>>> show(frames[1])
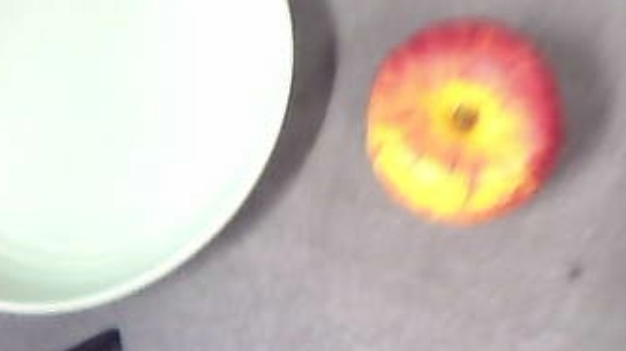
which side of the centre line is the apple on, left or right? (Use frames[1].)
Right
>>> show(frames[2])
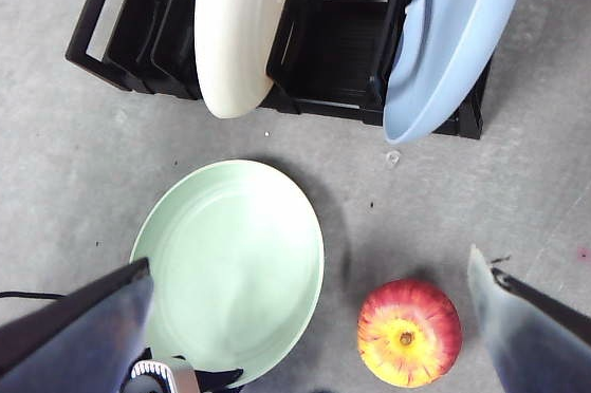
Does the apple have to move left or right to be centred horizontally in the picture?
Left
